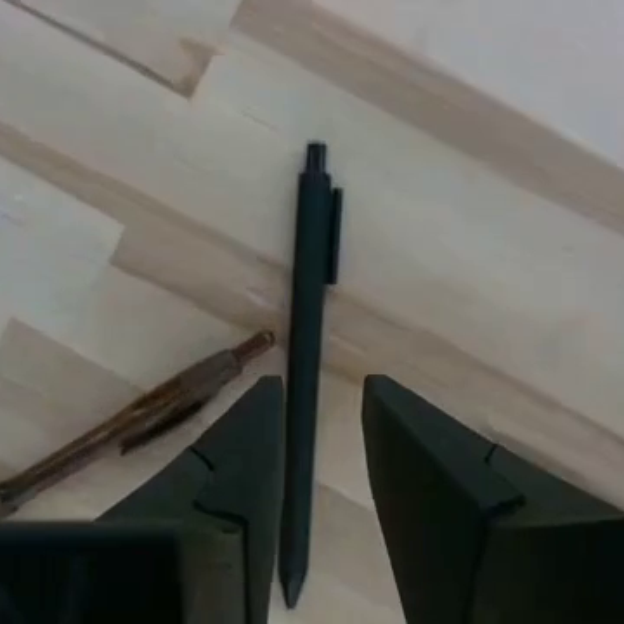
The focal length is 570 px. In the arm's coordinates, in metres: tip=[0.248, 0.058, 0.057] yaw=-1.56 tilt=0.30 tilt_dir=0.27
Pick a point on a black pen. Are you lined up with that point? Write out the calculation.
Black pen: pixel (321, 198)
Spot straight below the gripper: (333, 351)
Error right in the image ≈ -0.003 m
Error up in the image ≈ 0.048 m
Image right, in the arm's axes = (cos(yaw), sin(yaw)) = (cos(-1.56), sin(-1.56)) = (0.011, -1.000)
Image up, in the arm's axes = (-sin(yaw), cos(yaw)) = (1.000, 0.011)
Move = error right × image right + error up × image up = -0.003 × (0.011, -1.000) + 0.048 × (1.000, 0.011) = (0.048, 0.004) m
Target = tip + move = (0.248, 0.058) + (0.048, 0.004) = (0.296, 0.062) m
Length of the move = √(0.048² + 0.004²) = 0.048 m
Lined up (within 0.02 m)? 0.048 ≥ 0.02, so no
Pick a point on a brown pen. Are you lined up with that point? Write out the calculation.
Brown pen: pixel (167, 406)
Spot straight below the gripper: (333, 351)
Error right in the image ≈ -0.053 m
Error up in the image ≈ -0.017 m
Image right, in the arm's axes = (cos(yaw), sin(yaw)) = (cos(-1.56), sin(-1.56)) = (0.011, -1.000)
Image up, in the arm's axes = (-sin(yaw), cos(yaw)) = (1.000, 0.011)
Move = error right × image right + error up × image up = -0.053 × (0.011, -1.000) + (-0.017) × (1.000, 0.011) = (-0.018, 0.053) m
Target = tip + move = (0.248, 0.058) + (-0.018, 0.053) = (0.230, 0.111) m
Length of the move = √((-0.018)² + 0.053²) = 0.056 m
Lined up (within 0.02 m)? 0.056 ≥ 0.02, so no
